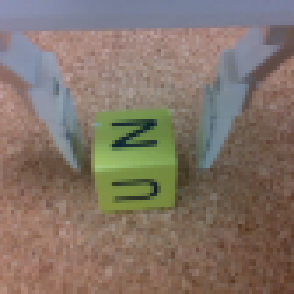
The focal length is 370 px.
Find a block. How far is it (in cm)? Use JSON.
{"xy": [134, 159], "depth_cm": 15.3}
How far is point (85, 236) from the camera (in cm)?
16.7
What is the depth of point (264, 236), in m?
0.17
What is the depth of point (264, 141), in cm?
20.2
